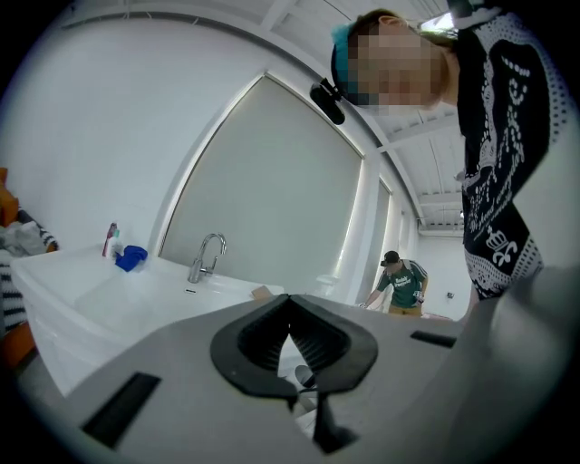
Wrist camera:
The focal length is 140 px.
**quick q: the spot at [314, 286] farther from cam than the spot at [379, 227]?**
no

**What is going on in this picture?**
A wide-angle view past a black gripper shows a white basin with a chrome tap, a person in a black and white patterned top leaning in close, and another person in a green shirt farther back in a bright white room.

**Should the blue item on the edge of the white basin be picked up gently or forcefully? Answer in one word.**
Gently

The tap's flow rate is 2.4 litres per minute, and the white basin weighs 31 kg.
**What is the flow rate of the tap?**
2.4 litres per minute

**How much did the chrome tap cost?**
The photo can't show that.

